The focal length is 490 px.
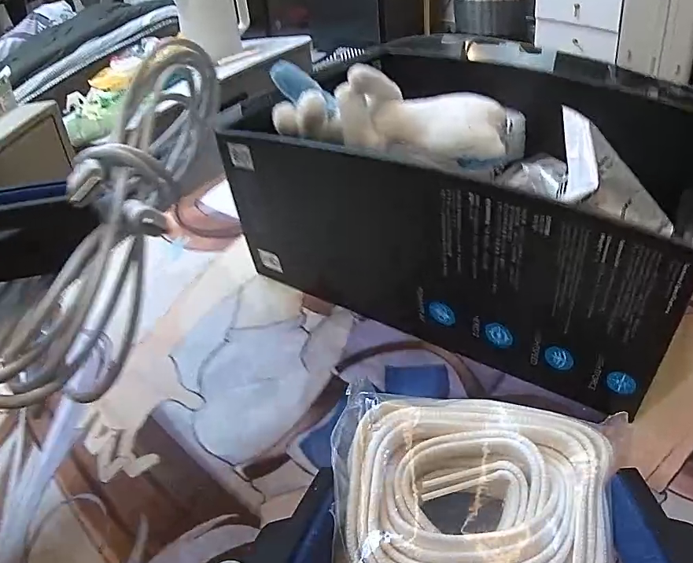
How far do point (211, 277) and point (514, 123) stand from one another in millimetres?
161

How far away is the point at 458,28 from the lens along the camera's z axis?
1.939 metres

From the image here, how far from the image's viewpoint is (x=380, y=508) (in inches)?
4.15

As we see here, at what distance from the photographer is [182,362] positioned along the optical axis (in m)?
0.196

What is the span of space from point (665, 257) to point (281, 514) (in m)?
0.132

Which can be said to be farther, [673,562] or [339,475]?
[339,475]

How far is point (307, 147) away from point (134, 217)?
6.5cm

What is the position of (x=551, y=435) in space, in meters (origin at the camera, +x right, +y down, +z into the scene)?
(0.052, 0.039, 0.111)

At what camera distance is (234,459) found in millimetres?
156

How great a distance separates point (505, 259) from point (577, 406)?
0.195ft

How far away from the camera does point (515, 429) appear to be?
11.4 cm

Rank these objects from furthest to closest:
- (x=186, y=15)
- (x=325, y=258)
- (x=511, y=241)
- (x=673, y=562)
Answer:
1. (x=186, y=15)
2. (x=325, y=258)
3. (x=511, y=241)
4. (x=673, y=562)

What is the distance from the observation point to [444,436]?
11.7 centimetres

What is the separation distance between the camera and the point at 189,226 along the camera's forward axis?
0.280 m

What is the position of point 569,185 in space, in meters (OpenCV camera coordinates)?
(0.075, -0.035, 0.153)

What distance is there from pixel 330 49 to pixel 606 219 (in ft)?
8.573

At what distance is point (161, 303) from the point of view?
23.0cm

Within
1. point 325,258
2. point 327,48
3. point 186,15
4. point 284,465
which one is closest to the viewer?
point 284,465

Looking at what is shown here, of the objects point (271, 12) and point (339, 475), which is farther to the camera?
point (271, 12)

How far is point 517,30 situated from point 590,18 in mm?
388

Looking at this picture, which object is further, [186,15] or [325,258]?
[186,15]

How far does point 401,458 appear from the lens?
0.115 metres

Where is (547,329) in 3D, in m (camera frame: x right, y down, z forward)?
(0.060, 0.014, 0.136)
